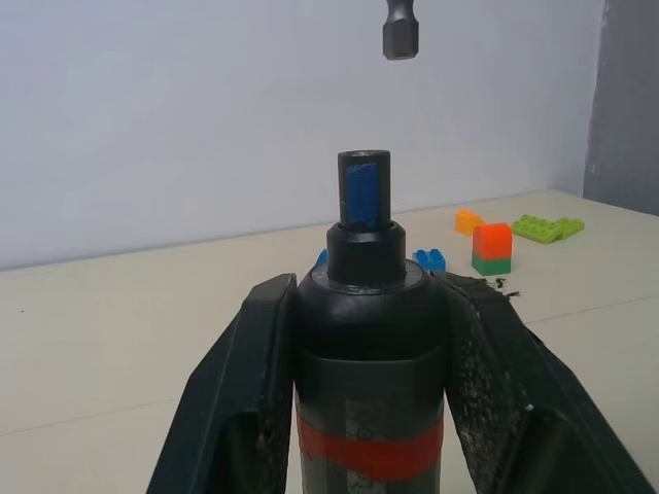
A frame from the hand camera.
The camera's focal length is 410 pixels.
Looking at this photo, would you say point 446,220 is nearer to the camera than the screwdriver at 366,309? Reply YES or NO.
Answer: NO
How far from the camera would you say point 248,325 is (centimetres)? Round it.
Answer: 7
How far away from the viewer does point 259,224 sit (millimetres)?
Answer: 649
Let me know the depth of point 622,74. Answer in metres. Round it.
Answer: 0.71
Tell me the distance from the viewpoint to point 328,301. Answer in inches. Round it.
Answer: 3
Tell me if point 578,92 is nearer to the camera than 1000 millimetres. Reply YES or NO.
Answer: YES
